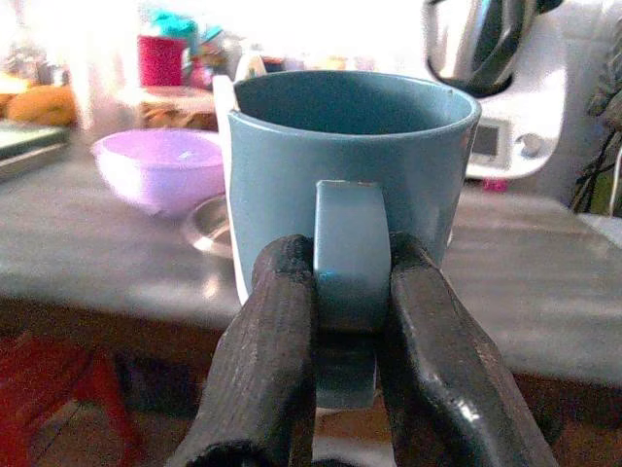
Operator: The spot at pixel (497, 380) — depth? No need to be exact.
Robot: About 0.06 m.
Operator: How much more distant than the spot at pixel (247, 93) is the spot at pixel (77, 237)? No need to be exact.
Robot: About 0.19 m.
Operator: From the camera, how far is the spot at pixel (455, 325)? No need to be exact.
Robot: About 0.06 m.
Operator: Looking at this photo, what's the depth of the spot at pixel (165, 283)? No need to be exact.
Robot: About 0.29 m.
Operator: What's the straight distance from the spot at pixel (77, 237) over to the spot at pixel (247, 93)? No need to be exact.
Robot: About 0.27 m.
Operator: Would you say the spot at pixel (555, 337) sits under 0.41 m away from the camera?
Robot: Yes.
